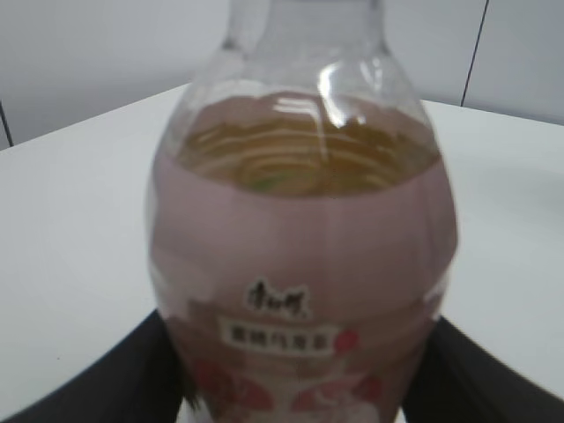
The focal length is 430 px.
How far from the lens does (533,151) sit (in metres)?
0.448

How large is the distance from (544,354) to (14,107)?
46.8 cm

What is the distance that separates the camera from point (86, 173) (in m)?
0.301

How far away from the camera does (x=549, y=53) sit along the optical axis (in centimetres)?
49.4

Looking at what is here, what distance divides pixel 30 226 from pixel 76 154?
0.092 m

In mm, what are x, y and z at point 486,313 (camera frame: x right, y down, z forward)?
(109, 61, 235)

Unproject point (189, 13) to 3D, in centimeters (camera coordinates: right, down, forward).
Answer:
(-11.9, -23.4, 54.7)

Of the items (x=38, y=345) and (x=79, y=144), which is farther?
(x=79, y=144)

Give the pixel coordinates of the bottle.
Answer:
[300,265]

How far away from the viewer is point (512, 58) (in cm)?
50.7

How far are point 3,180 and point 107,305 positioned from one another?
0.442ft

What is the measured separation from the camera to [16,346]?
6.92 inches

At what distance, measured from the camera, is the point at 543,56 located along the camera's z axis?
49.7cm

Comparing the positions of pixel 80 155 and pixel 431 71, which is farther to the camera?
pixel 431 71

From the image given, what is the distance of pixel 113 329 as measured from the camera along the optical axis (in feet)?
0.627

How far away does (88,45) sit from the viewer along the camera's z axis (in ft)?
1.512

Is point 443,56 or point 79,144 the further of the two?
point 443,56

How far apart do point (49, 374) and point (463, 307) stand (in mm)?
199
